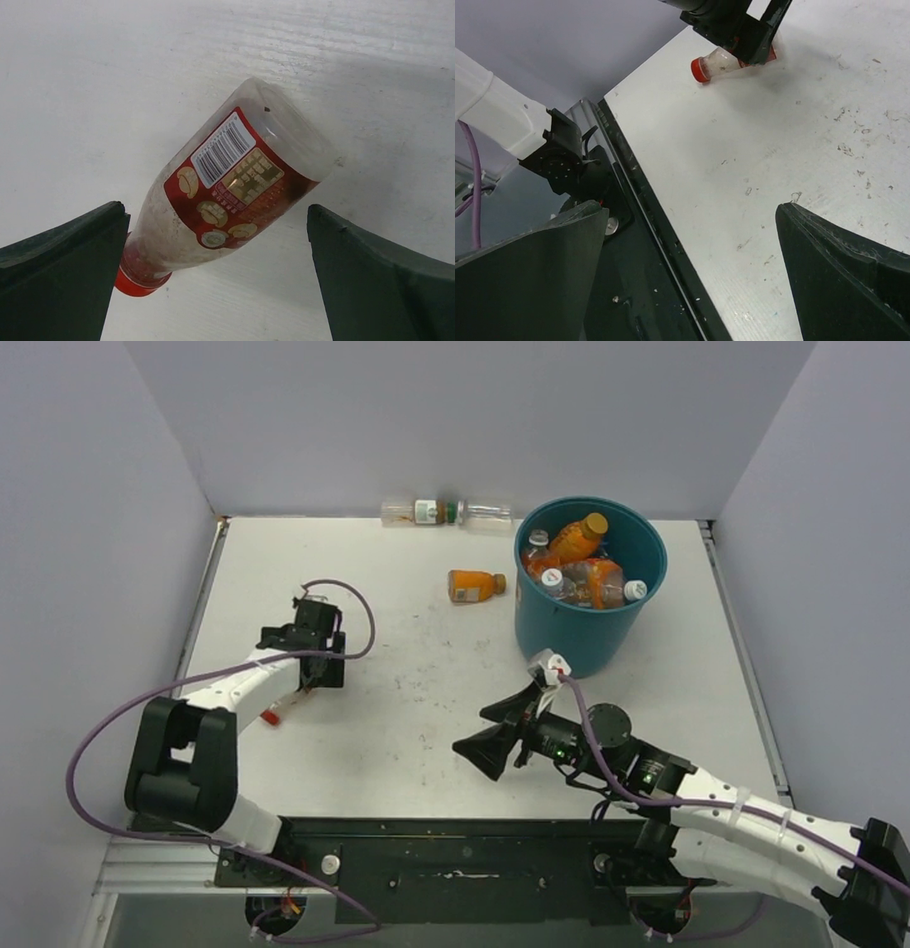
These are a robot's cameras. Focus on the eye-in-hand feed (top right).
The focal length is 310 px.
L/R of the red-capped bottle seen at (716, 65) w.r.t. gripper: Right
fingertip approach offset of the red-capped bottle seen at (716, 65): 36.4 cm
